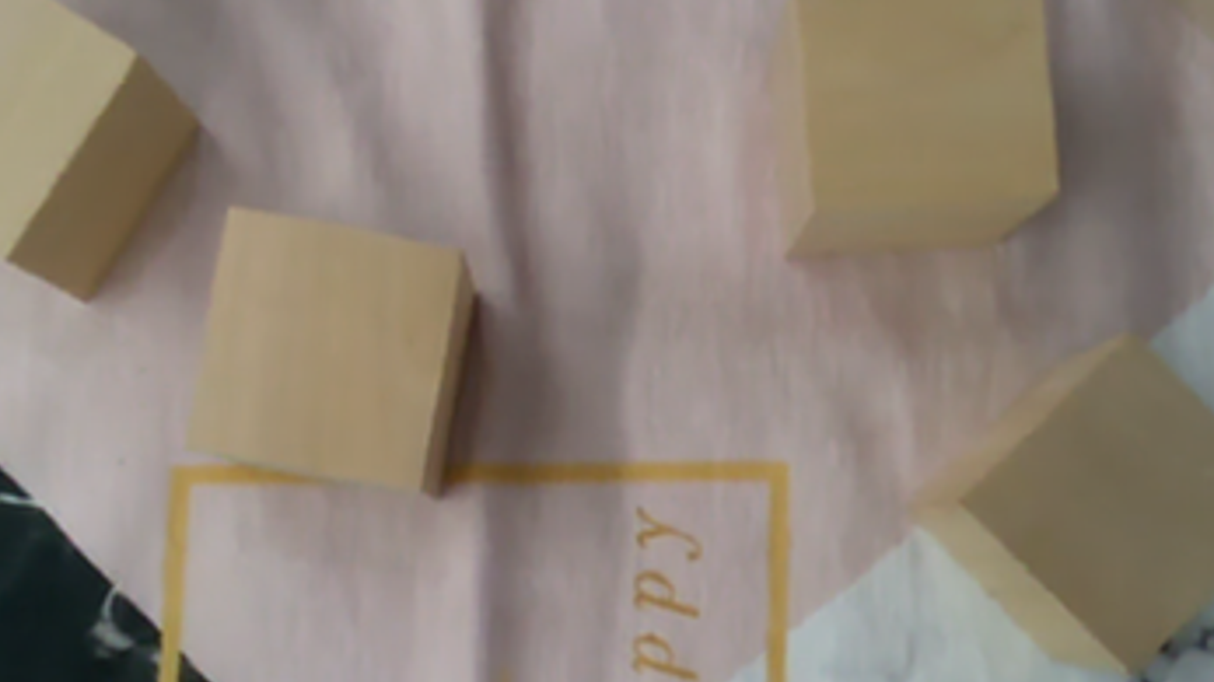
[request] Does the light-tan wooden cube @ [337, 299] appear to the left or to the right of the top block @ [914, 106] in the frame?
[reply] left
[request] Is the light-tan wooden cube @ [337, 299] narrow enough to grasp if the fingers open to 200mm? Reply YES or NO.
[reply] YES
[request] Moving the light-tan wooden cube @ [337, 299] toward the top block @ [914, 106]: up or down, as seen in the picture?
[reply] up
